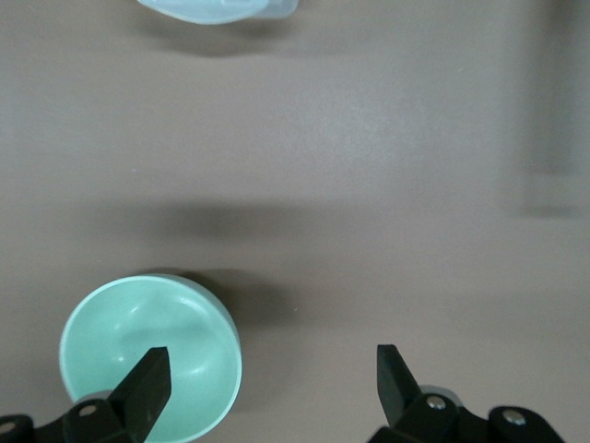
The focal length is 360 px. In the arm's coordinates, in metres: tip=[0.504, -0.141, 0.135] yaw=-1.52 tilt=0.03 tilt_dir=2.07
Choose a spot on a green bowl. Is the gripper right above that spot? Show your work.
Green bowl: at (140, 313)
Where the gripper would land: (287, 273)
Error right in the image ~ -0.126 m
Error up in the image ~ -0.033 m
Image right, in the arm's axes = (cos(yaw), sin(yaw)) = (cos(-1.52), sin(-1.52)) = (0.051, -0.999)
Image up, in the arm's axes = (-sin(yaw), cos(yaw)) = (0.999, 0.051)
Move = error right * image right + error up * image up = -0.126 * (0.051, -0.999) + (-0.033) * (0.999, 0.051) = (-0.039, 0.124) m
Goal = tip + move = (0.504, -0.141) + (-0.039, 0.124) = (0.465, -0.017) m
Distance to move = sqrt((-0.039)**2 + 0.124**2) = 0.130 m
Lined up (within 0.02 m)? 0.130 >= 0.02, so no
